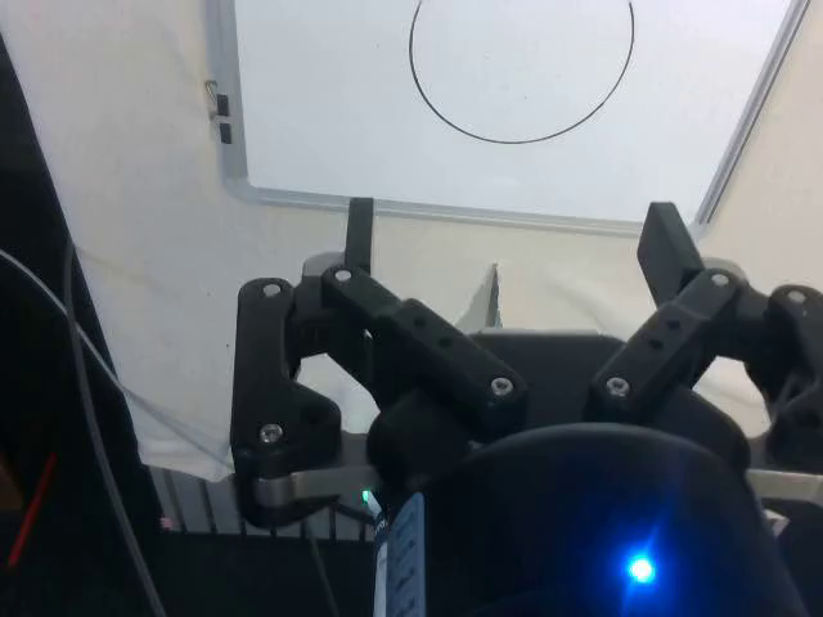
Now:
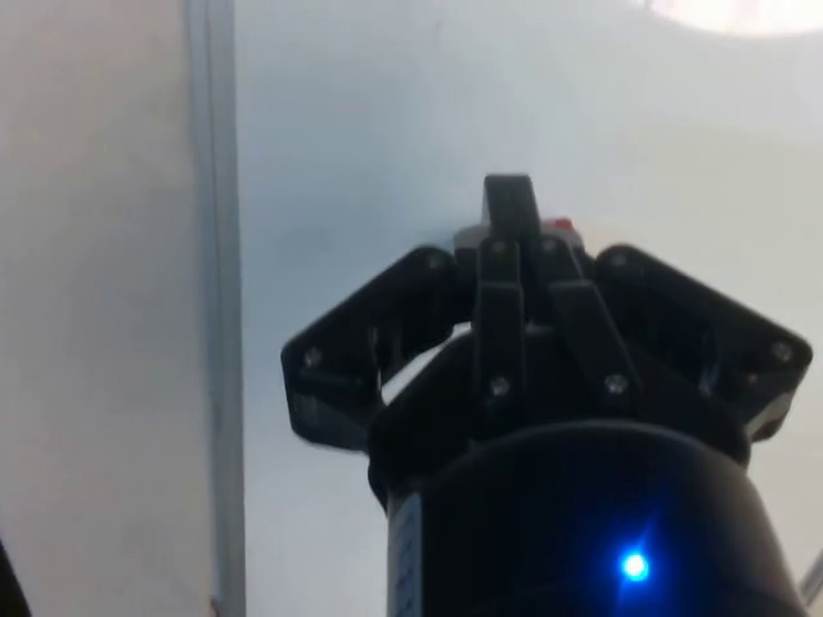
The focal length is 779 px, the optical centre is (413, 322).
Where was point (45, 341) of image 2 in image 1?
out of view
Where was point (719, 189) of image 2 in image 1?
out of view
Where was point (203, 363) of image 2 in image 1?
out of view
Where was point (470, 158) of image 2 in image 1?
out of view
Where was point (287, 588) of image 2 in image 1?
[277, 46]
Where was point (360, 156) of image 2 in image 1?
out of view
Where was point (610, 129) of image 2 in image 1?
out of view
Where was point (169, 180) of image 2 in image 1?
out of view
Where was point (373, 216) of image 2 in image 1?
out of view
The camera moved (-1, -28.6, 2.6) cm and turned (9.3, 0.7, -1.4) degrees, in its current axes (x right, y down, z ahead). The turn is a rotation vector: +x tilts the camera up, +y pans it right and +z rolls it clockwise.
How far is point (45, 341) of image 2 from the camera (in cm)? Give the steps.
Same point in image 1: out of view, so can't triangulate
Depth by eye: about 43.4 cm
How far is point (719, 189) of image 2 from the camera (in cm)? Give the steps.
Same point in image 1: out of view, so can't triangulate
Depth by eye: about 35.5 cm
